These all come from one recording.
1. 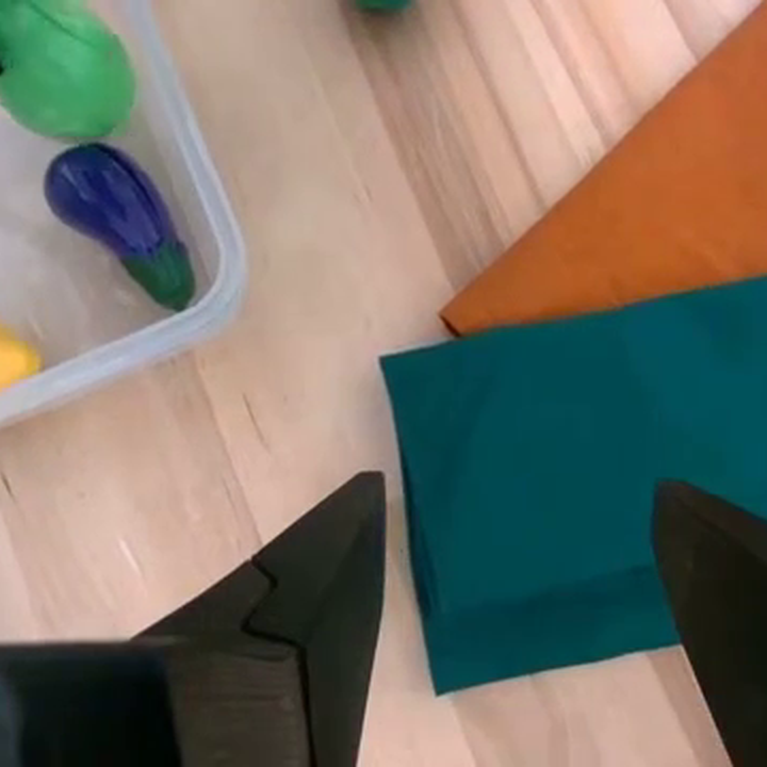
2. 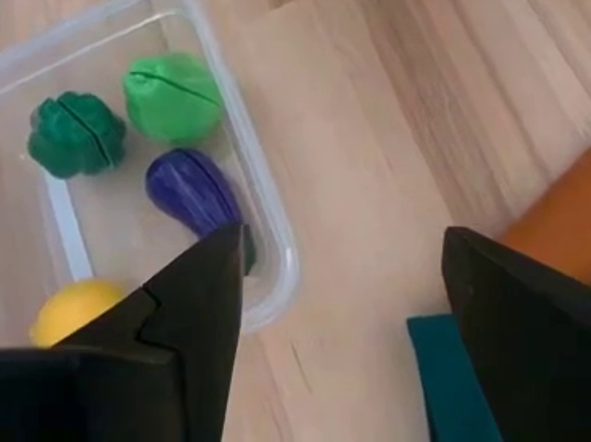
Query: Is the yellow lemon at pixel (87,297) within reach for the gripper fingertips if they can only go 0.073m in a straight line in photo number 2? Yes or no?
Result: No.
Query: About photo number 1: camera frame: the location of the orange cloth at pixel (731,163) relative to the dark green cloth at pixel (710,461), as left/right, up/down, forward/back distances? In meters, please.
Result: Right 0.020m; up 0.126m; forward 0.028m.
